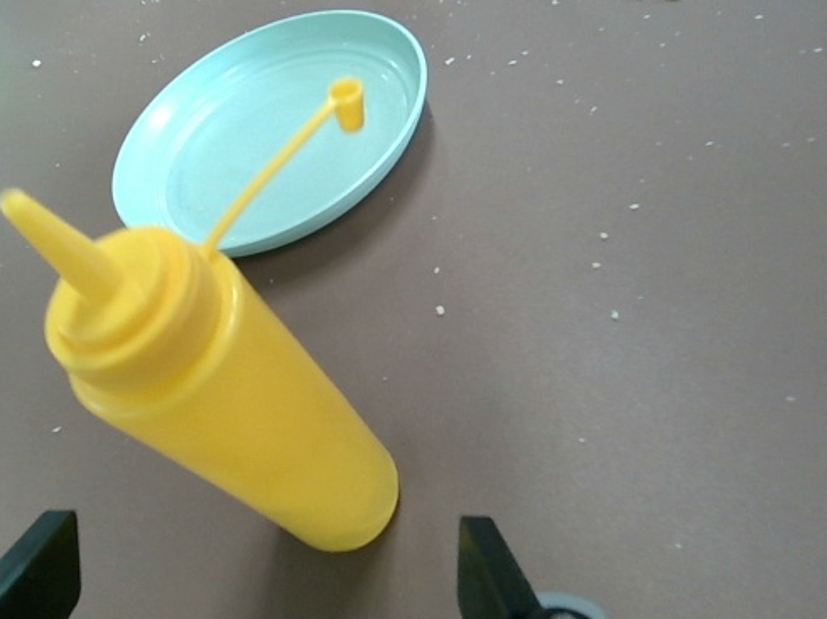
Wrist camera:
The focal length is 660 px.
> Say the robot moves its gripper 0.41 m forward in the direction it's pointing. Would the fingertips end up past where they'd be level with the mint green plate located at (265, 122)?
yes
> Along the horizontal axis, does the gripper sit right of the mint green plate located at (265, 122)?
yes
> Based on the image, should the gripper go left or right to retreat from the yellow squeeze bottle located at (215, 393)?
right
